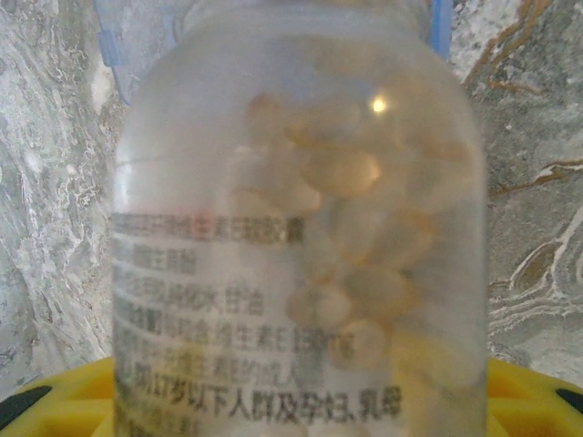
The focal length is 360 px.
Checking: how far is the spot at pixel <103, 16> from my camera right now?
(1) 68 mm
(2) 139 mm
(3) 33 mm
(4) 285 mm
2
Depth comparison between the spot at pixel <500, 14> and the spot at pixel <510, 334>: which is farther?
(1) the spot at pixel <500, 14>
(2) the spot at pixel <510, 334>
2
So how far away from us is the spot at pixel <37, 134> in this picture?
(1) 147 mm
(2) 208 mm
2
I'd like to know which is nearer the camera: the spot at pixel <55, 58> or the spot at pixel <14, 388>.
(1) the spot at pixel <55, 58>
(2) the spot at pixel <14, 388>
1
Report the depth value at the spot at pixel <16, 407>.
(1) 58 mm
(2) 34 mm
1
